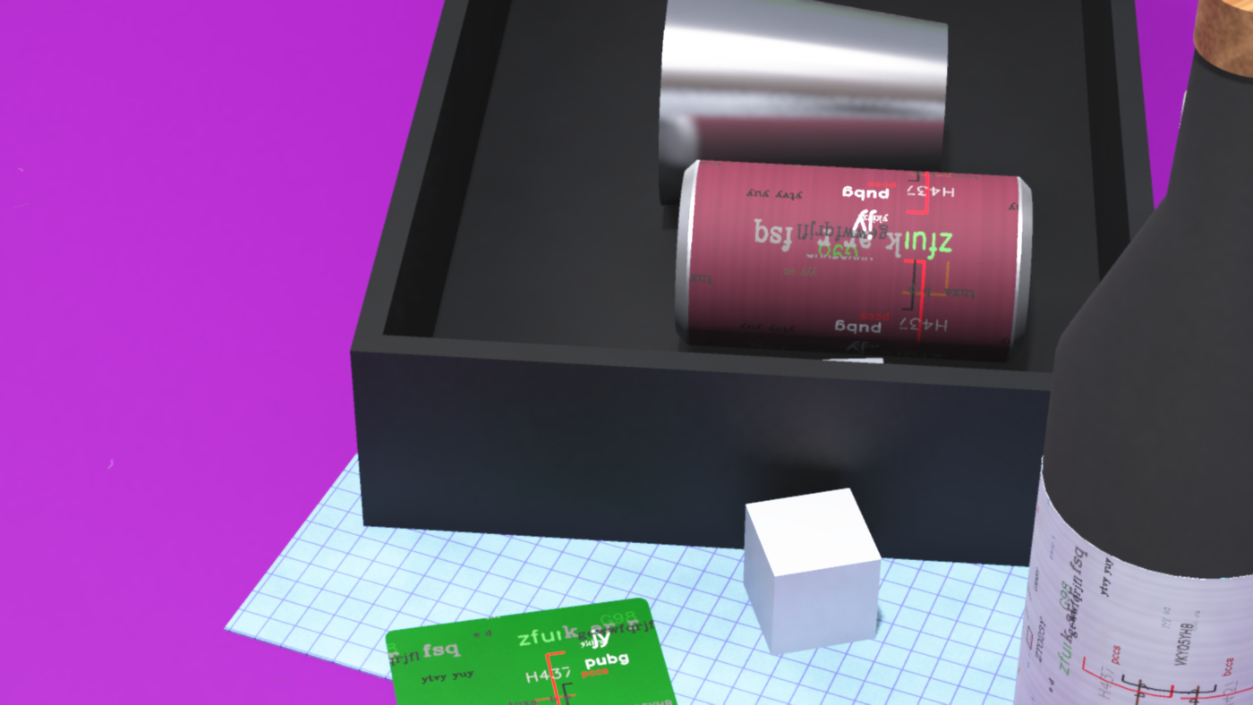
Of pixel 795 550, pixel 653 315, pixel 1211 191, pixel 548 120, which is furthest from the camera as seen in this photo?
pixel 548 120

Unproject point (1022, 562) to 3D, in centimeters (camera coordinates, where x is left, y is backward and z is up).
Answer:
(-13.1, -93.8, -6.9)

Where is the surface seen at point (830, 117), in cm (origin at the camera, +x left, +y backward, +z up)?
(-7.4, -104.1, 8.6)

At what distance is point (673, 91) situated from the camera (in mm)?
1037

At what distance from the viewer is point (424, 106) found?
1.02 metres

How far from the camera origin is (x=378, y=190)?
111.1 centimetres

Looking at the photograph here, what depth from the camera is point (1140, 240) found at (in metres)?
0.70

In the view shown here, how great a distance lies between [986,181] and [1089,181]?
12.6 centimetres

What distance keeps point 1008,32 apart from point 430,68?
0.919 feet

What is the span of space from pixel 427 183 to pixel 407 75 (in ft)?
0.62

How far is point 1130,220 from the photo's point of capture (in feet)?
3.17

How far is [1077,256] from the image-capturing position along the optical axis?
107.0cm

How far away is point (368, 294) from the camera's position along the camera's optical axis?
93.2cm

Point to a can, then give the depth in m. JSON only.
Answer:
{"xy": [853, 260], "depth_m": 0.979}

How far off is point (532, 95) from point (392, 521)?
263mm

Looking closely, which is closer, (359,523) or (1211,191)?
(1211,191)

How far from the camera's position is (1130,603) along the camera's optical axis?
28.61 inches

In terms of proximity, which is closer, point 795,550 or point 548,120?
point 795,550
